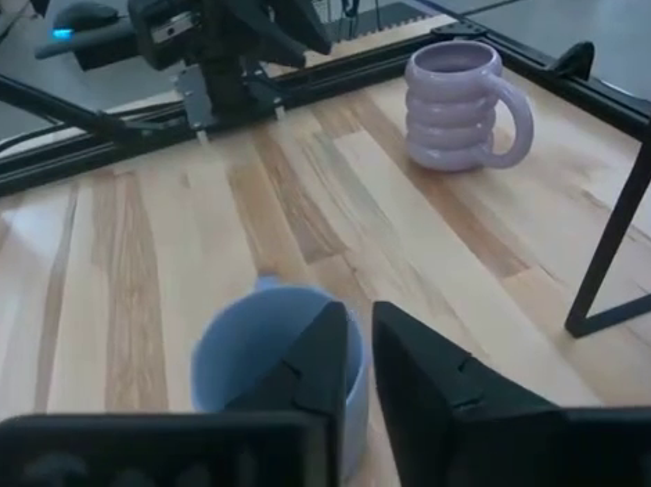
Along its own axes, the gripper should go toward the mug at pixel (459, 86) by 11.3 cm right and 4.5 cm up.
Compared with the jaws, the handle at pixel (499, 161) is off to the right.
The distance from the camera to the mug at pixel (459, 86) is 38.8 cm.
